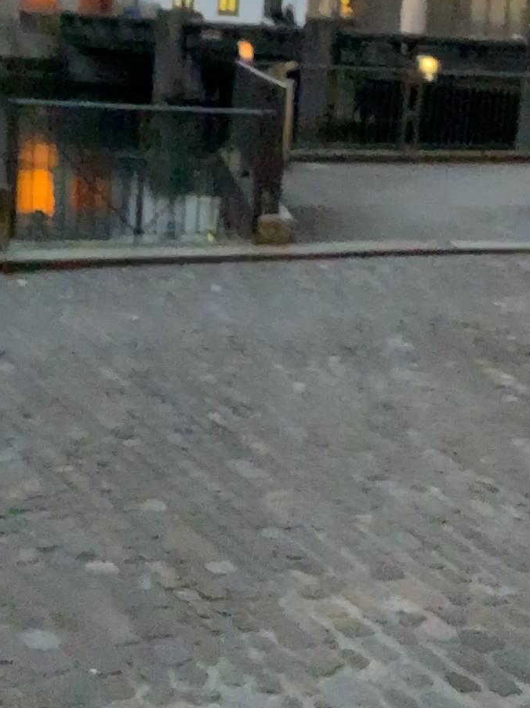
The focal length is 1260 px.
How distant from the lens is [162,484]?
4075 millimetres

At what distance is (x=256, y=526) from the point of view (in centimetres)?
376

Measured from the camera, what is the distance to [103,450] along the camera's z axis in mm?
4384

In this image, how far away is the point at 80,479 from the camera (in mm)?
4084

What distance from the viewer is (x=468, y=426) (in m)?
4.99

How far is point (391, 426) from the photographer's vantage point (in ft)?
16.2
